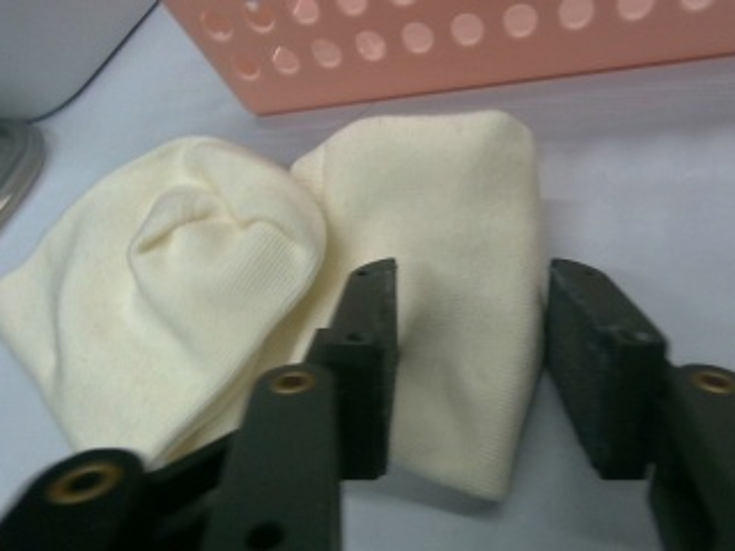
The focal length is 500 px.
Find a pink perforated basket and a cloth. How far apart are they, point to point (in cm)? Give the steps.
Pink perforated basket: pixel (304, 53), depth ~ 15.5 cm
Cloth: pixel (164, 276), depth ~ 10.4 cm
Difference in the image plane ~ 7.1 cm
Depth difference = 15.5 - 10.4 = 5.1 cm
Distance = sqrt(difference in the image plane**2 + depth difference**2) = sqrt(7.1**2 + 5.1**2) = 8.7 cm
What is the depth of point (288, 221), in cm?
10.4
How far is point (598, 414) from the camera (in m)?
0.07
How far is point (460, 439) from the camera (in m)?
0.09
